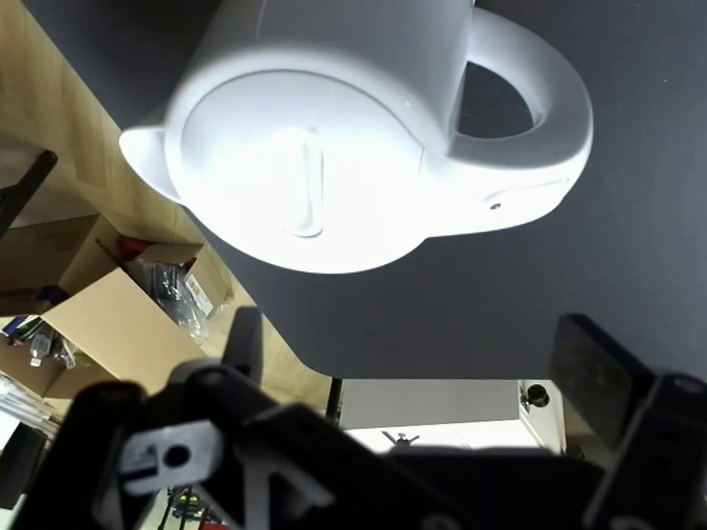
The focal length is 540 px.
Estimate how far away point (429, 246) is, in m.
0.51
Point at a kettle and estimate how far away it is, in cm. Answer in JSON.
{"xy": [301, 142], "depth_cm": 20.2}
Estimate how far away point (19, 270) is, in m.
1.79
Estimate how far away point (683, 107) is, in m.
0.35
